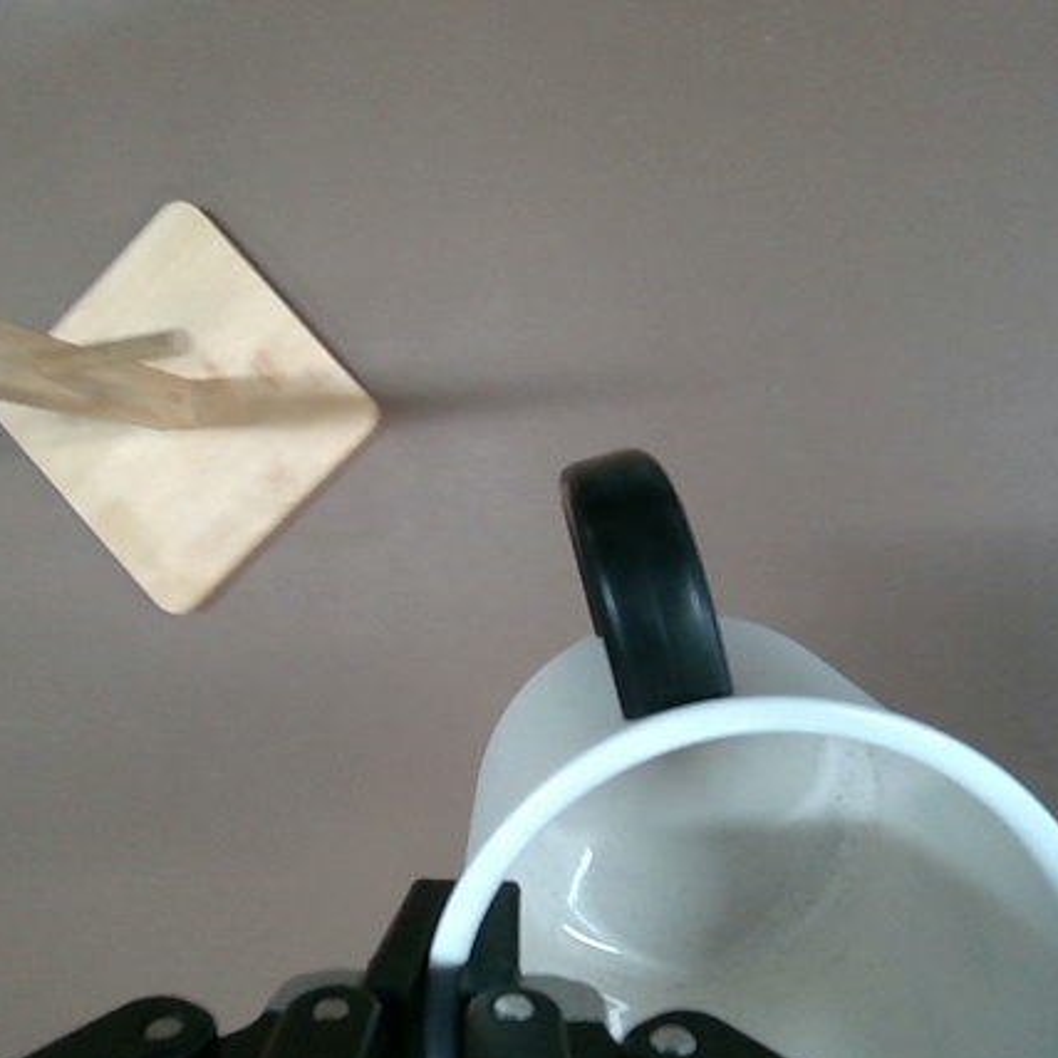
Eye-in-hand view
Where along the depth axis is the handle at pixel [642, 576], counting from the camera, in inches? Around 5.1 inches
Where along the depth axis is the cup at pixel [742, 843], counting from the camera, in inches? Around 7.8 inches
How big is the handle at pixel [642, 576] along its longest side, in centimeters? Around 3.7 centimeters
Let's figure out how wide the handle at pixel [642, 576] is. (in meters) Around 0.016 meters
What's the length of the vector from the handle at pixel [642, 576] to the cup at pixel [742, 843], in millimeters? Around 93 millimeters
